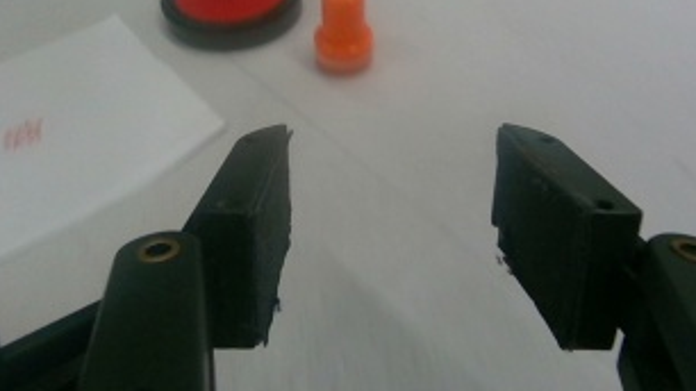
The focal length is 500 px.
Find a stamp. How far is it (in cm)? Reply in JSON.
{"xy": [342, 26], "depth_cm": 21.3}
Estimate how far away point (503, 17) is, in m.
0.248
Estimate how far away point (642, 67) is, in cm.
22.2
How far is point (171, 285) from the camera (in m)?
0.060
